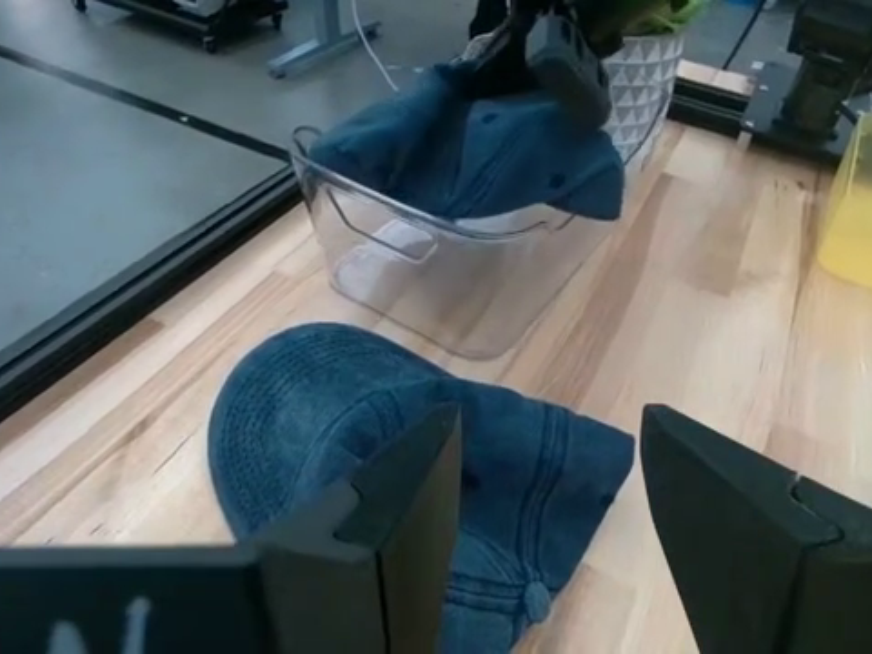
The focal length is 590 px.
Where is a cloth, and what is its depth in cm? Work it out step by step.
Pixel: (465, 157)
Opposite edges: (372, 105), (620, 207)
Span in pixels = sqrt((620 - 372)^2 + (207 - 105)^2) = 268 px
Real span ≈ 16.7 cm
Distance = focal length * real span / span in pixels = 590 * 16.7 / 268 = 36.8 cm
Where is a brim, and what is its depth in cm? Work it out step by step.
Pixel: (324, 364)
Opposite edges: (217, 492), (379, 336)
Span in pixels = sqrt((379 - 217)^2 + (492 - 336)^2) = 225 px
Real span ≈ 11.7 cm
Distance = focal length * real span / span in pixels = 590 * 11.7 / 225 = 30.7 cm
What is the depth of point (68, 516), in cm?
28.8
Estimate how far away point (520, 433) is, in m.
0.279
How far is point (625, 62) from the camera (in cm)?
47.2
